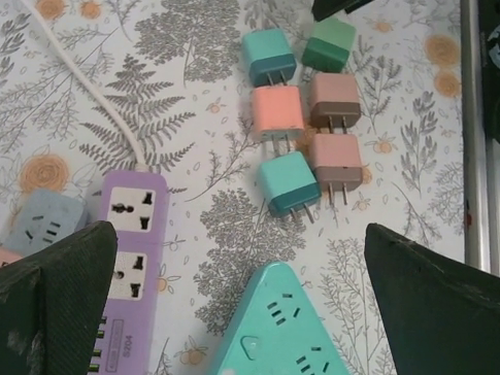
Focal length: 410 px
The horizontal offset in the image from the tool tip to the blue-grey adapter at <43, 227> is 5.7 inches to the left.
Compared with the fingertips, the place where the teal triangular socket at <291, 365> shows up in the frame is lower.
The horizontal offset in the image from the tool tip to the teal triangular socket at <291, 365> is 1.5 inches to the right.
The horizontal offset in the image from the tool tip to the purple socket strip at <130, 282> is 3.1 inches to the left.
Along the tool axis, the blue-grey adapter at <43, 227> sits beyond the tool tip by 3.3 inches.
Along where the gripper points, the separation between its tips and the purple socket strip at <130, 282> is 1.9 inches.
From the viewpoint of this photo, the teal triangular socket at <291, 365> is 11.0 inches away.
